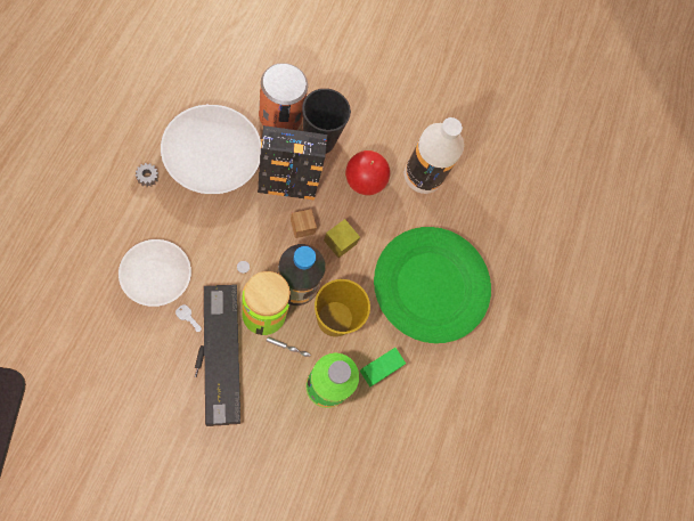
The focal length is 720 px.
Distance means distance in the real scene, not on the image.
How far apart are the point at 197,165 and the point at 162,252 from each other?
0.157 meters

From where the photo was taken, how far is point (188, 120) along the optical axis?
1181 millimetres

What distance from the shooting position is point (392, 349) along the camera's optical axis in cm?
110.5

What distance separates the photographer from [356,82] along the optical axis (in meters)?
1.271

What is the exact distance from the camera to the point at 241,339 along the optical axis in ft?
3.635

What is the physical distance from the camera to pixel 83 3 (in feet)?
4.070

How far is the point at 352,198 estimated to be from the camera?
120.4 cm

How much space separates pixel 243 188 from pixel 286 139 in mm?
176

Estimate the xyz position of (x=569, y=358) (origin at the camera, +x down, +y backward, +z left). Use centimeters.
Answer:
(16.2, -117.4, -36.7)

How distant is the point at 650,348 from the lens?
1.200 metres

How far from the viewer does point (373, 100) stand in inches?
49.82

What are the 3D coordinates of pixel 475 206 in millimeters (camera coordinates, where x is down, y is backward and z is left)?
(-93, -1232, -222)

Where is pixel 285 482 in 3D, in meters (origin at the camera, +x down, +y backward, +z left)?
(0.323, -1.055, 0.089)

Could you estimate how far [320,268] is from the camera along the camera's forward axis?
1.040 m

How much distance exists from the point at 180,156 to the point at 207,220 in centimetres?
11.6
